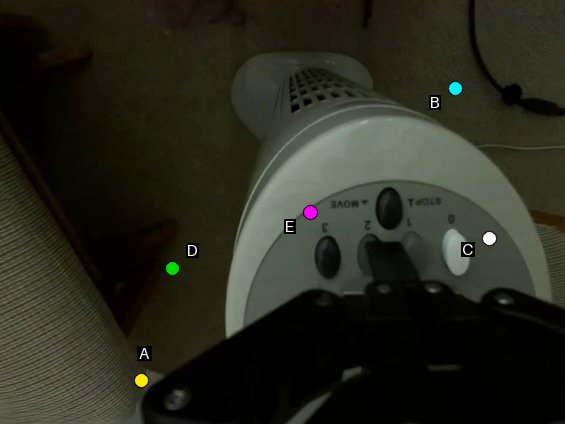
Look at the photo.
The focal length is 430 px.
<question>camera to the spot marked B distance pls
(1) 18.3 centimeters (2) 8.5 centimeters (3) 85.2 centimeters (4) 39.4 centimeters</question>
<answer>3</answer>
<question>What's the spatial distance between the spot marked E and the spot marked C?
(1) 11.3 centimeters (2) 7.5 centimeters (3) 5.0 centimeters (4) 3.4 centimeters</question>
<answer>2</answer>
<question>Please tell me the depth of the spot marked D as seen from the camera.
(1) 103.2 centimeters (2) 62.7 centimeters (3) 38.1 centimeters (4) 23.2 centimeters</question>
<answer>1</answer>
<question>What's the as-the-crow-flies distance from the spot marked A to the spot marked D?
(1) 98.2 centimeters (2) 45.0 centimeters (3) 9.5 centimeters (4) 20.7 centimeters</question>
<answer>2</answer>
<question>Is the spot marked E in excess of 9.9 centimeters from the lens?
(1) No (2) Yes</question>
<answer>2</answer>
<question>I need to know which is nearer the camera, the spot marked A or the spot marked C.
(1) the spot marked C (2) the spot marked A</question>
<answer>1</answer>
